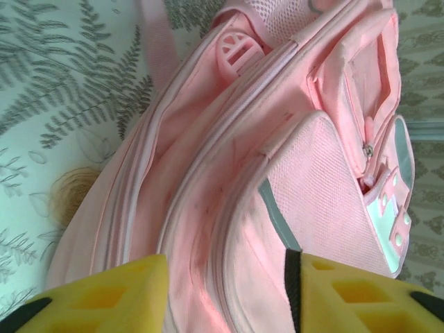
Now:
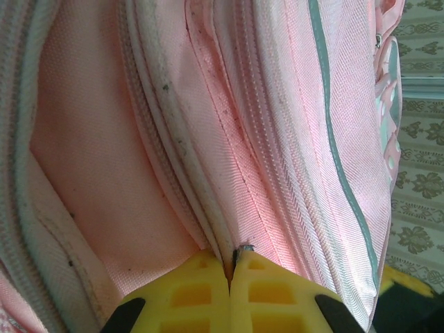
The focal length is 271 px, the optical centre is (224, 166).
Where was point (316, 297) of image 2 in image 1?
on the gripper
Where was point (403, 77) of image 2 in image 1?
[425, 120]
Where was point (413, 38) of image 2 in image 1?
[427, 88]
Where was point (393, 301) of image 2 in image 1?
out of view
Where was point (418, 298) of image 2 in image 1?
out of view
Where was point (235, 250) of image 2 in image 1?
on the gripper
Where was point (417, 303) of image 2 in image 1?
out of view
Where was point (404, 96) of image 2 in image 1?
[429, 138]
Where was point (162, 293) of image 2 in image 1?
on the gripper
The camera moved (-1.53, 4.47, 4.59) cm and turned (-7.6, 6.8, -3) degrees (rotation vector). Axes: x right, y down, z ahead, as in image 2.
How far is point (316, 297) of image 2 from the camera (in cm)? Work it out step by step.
Match in image 1: it moves with the camera, so can't triangulate
Depth by eye ≈ 6.3 cm
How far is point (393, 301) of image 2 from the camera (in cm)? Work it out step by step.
Match in image 1: out of view, so can't triangulate
Depth by eye ≈ 23.0 cm
